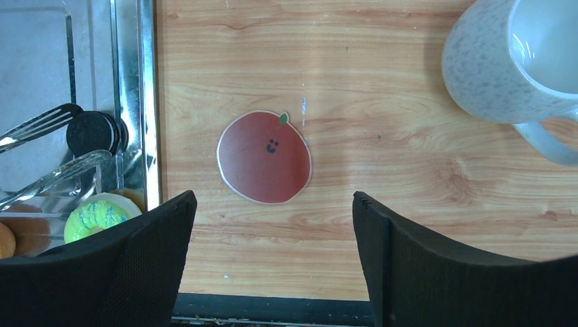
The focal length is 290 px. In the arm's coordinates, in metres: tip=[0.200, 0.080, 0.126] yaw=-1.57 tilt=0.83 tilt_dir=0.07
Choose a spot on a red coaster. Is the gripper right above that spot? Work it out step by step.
Red coaster: at (264, 158)
Going straight down, the gripper lands at: (290, 177)
Error right in the image ≈ -0.023 m
Error up in the image ≈ 0.018 m
Image right, in the arm's axes = (cos(yaw), sin(yaw)) = (cos(-1.57), sin(-1.57)) = (0.001, -1.000)
Image up, in the arm's axes = (-sin(yaw), cos(yaw)) = (1.000, 0.001)
Move = error right * image right + error up * image up = -0.023 * (0.001, -1.000) + 0.018 * (1.000, 0.001) = (0.018, 0.023) m
Target = tip + move = (0.200, 0.080) + (0.018, 0.023) = (0.218, 0.103) m
Length of the move = sqrt(0.018^2 + 0.023^2) = 0.029 m
Lined up (within 0.02 m)? 0.029 >= 0.02, so no
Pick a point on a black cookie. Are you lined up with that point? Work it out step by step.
Black cookie: at (88, 133)
Going straight down, the gripper lands at: (290, 177)
Error right in the image ≈ -0.186 m
Error up in the image ≈ 0.041 m
Image right, in the arm's axes = (cos(yaw), sin(yaw)) = (cos(-1.57), sin(-1.57)) = (0.001, -1.000)
Image up, in the arm's axes = (-sin(yaw), cos(yaw)) = (1.000, 0.001)
Move = error right * image right + error up * image up = -0.186 * (0.001, -1.000) + 0.041 * (1.000, 0.001) = (0.041, 0.186) m
Target = tip + move = (0.200, 0.080) + (0.041, 0.186) = (0.241, 0.266) m
Length of the move = sqrt(0.041^2 + 0.186^2) = 0.190 m
Lined up (within 0.02 m)? 0.190 >= 0.02, so no
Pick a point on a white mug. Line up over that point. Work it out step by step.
White mug: at (491, 68)
Going straight down, the gripper lands at: (290, 177)
Error right in the image ≈ 0.128 m
Error up in the image ≈ 0.076 m
Image right, in the arm's axes = (cos(yaw), sin(yaw)) = (cos(-1.57), sin(-1.57)) = (0.001, -1.000)
Image up, in the arm's axes = (-sin(yaw), cos(yaw)) = (1.000, 0.001)
Move = error right * image right + error up * image up = 0.128 * (0.001, -1.000) + 0.076 * (1.000, 0.001) = (0.076, -0.128) m
Target = tip + move = (0.200, 0.080) + (0.076, -0.128) = (0.276, -0.048) m
Length of the move = sqrt(0.076^2 + (-0.128)^2) = 0.149 m
Lined up before moving (within 0.02 m)? 0.149 >= 0.02, so no
